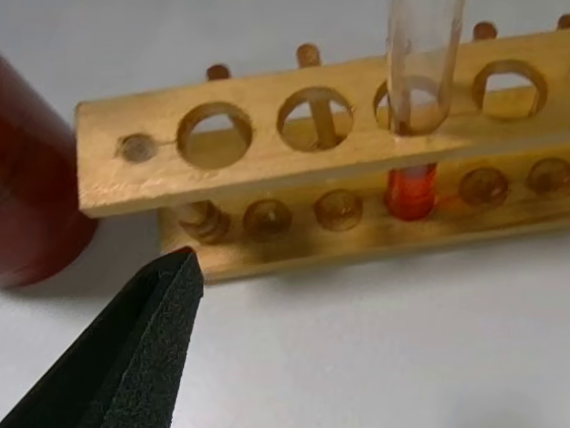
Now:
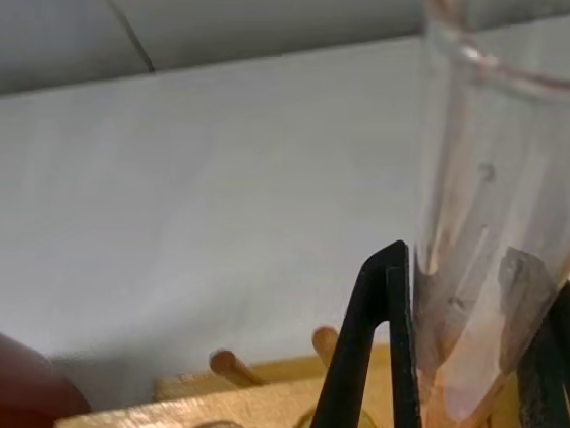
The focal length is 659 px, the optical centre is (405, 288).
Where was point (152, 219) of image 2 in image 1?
[146, 14]
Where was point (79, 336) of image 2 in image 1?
hidden
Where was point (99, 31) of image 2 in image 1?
out of view
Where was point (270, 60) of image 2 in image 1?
out of view
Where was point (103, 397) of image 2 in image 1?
hidden
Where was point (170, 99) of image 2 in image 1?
out of view
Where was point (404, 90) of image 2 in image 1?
out of view
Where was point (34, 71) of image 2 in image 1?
out of view
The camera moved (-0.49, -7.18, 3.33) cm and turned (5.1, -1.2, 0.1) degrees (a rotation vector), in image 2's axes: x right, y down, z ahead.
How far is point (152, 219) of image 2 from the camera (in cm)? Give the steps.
Match in image 1: (146, 14)
Lens distortion: small
Corrected for the turn = (146, 14) rotated by (-5.1, 1.2, -0.1) degrees = (169, 83)
Parallax in y = 83 - 219 = -136 px
Pixels from centre = 83 - 288 = -205 px
Depth = (focal length · move down - pixels from centre · move ahead) / parallax = (659 · (-7.18) - (-205) · 3.33) / (-136) = (-4731.62 - (-682.65)) / (-136) = -4048.97 / (-136) = 29.8 cm
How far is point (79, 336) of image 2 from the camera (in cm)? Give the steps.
Match in image 1: hidden, so can't triangulate
Estimated depth ≈ 27.4 cm
